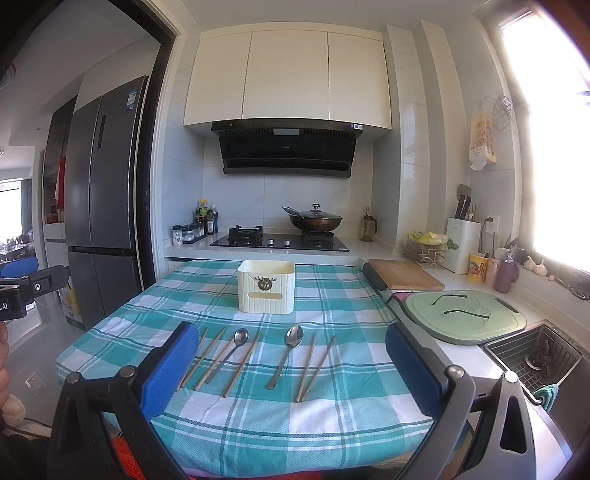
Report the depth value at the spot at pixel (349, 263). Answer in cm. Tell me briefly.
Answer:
107.5 centimetres from the camera.
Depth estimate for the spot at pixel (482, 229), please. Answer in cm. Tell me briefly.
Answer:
76.3 centimetres from the camera.
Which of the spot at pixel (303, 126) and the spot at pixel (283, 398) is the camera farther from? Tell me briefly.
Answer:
The farther one is the spot at pixel (303, 126).
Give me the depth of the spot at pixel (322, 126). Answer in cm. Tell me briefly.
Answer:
112.4 centimetres.
